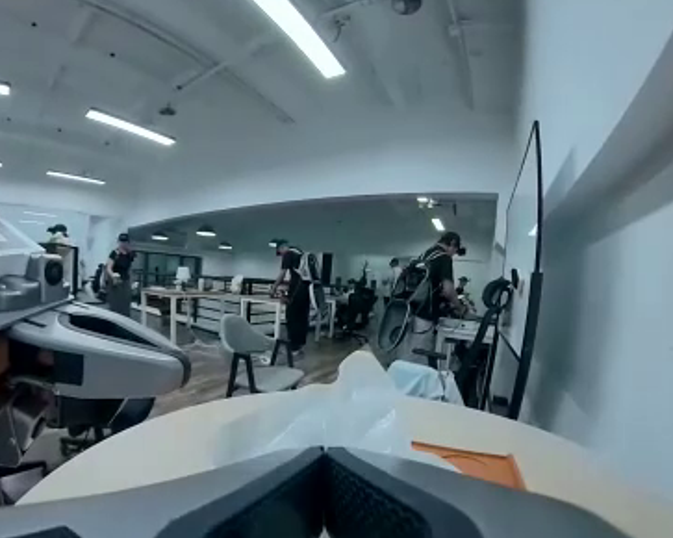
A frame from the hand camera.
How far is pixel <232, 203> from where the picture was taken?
4.37 metres
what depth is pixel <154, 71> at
2.85 metres
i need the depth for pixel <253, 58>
2.69 metres
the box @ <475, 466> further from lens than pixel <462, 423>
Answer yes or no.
no
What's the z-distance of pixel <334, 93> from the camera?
3.33 metres
